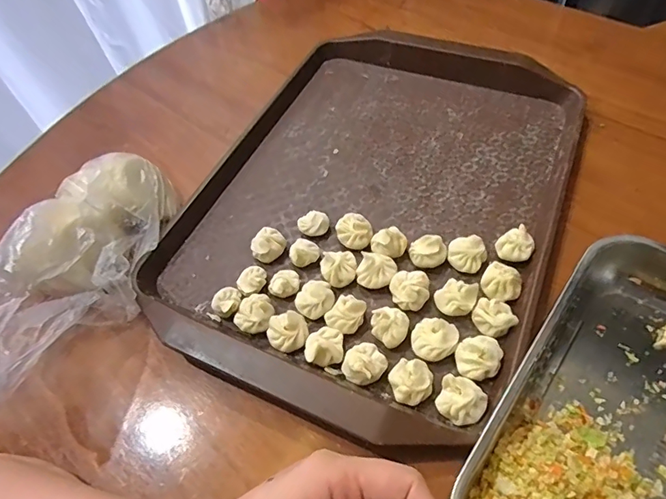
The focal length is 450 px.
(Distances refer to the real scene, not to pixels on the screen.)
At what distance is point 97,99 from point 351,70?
0.985 ft

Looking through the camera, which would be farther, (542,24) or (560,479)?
(542,24)

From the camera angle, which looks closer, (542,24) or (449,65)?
(449,65)

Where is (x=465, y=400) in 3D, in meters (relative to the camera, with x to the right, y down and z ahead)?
(0.085, 0.097, 0.291)

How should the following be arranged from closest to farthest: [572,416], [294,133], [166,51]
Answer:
[572,416] < [294,133] < [166,51]

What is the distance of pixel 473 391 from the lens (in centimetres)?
29.2

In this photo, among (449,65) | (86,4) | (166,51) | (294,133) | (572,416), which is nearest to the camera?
(572,416)

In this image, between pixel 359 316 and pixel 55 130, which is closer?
pixel 359 316

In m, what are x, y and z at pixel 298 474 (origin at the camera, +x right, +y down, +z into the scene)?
(-0.016, 0.107, 0.215)

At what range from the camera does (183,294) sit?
37.2cm

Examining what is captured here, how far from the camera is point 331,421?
0.923 ft

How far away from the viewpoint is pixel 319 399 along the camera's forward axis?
0.955 ft

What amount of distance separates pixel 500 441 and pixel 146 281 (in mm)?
291

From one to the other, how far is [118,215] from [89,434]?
16.3cm

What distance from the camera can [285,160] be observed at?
45.0cm

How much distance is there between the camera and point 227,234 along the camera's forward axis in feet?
1.32

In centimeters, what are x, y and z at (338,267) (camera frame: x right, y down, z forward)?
(0.4, 1.4, 35.5)

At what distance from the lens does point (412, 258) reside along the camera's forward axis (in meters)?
0.36

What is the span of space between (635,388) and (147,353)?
351 mm

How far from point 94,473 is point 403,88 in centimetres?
45.9

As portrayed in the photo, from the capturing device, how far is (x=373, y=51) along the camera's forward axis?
20.76 inches

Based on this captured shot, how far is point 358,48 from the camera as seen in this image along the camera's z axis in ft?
1.75

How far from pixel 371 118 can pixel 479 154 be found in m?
0.12
